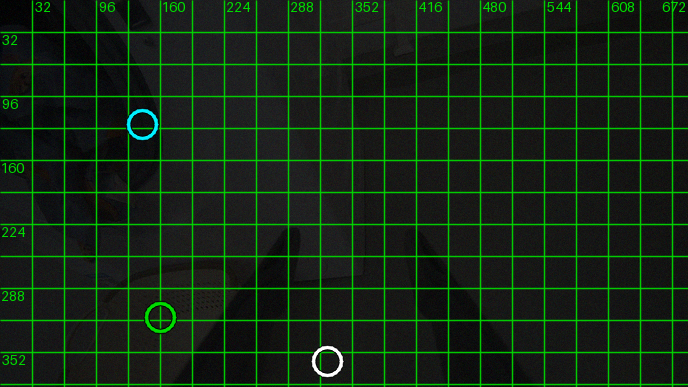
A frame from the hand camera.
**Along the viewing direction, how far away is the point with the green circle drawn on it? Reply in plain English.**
51.8cm.

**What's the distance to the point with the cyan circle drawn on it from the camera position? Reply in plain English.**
Depth: 28.2cm.

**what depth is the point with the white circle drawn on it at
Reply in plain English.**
41.2cm from the camera.

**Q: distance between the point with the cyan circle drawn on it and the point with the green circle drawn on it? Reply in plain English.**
Straight line: 43.3cm.

